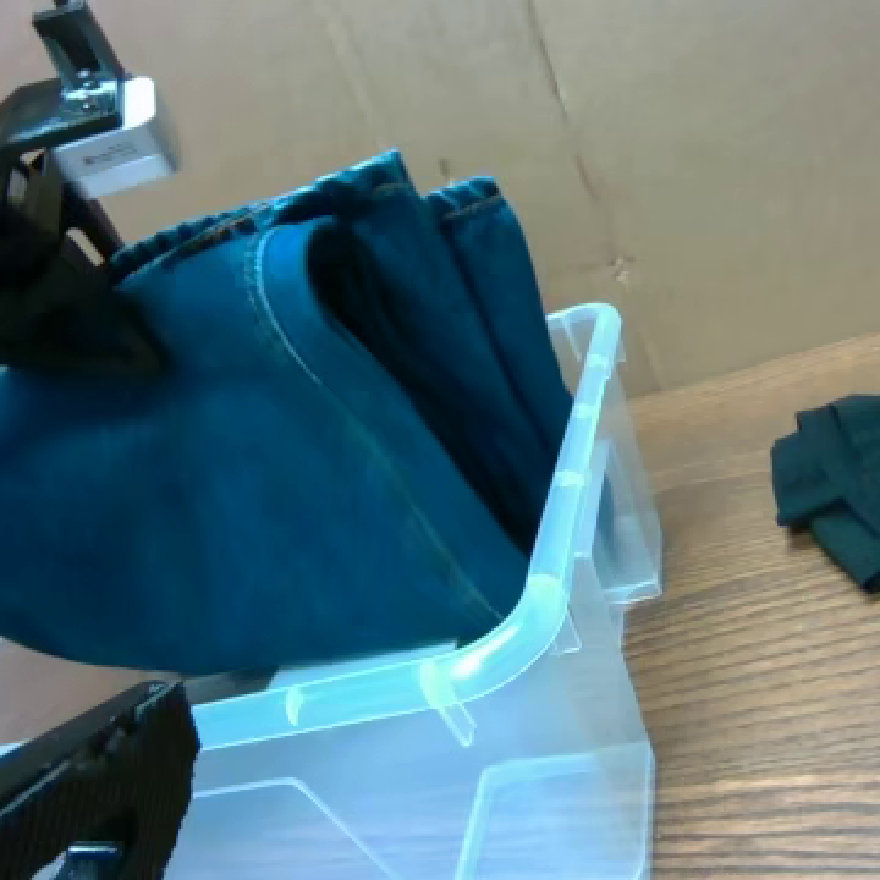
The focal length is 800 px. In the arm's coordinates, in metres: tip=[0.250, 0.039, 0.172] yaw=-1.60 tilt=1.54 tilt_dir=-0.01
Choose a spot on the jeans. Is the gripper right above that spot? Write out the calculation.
Jeans: pixel (221, 517)
Where the gripper would land: below the picture
Error right in the picture ≈ -0.172 m
Error up in the picture ≈ 0.210 m
Picture right, in the arm's axes = (cos(yaw), sin(yaw)) = (cos(-1.60), sin(-1.60)) = (-0.029, -1.000)
Picture up, in the arm's axes = (-sin(yaw), cos(yaw)) = (1.000, -0.029)
Move = error right * picture right + error up * picture up = -0.172 * (-0.029, -1.000) + 0.210 * (1.000, -0.029) = (0.215, 0.166) m
Goal = tip + move = (0.250, 0.039) + (0.215, 0.166) = (0.465, 0.205) m
Length of the move = sqrt(0.215^2 + 0.166^2) = 0.272 m
Lined up (within 0.02 m)? 0.272 >= 0.02, so no
